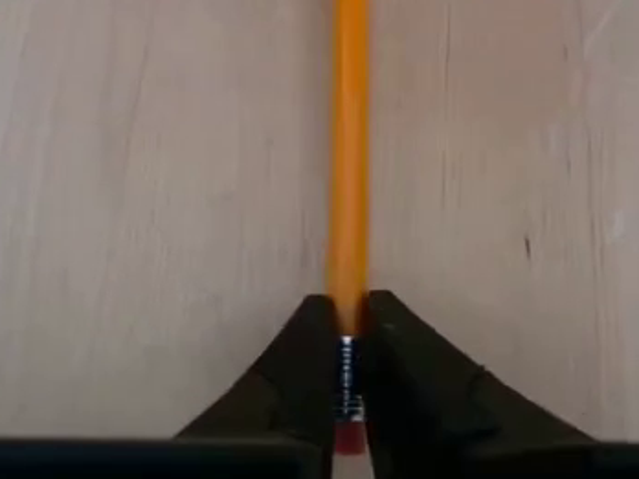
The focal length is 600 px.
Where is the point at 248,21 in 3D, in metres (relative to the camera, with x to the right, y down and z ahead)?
(-0.013, -0.040, 0.107)

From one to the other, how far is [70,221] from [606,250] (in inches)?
3.56

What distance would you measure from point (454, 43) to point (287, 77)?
0.031 metres

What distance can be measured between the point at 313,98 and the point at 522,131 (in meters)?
0.037

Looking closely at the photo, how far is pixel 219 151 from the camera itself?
10.3 centimetres

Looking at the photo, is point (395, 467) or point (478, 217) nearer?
point (395, 467)

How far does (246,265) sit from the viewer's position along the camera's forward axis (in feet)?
0.325

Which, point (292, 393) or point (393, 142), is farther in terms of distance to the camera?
point (393, 142)

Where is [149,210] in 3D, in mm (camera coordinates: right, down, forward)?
(-29, -5, 100)

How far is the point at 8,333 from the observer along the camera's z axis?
0.096 metres

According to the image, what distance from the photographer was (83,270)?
3.85 inches

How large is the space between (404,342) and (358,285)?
1.7 centimetres

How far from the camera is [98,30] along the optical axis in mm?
106

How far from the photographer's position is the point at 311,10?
10.8 centimetres

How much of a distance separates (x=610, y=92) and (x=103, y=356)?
0.322ft

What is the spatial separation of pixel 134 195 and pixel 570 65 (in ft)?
0.264

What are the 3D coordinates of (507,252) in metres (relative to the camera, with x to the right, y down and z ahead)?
(0.031, 0.002, 0.100)

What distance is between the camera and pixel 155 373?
0.312 ft

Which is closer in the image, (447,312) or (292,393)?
(292,393)

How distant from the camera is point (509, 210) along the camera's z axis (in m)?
0.102

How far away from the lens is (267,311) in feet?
0.321
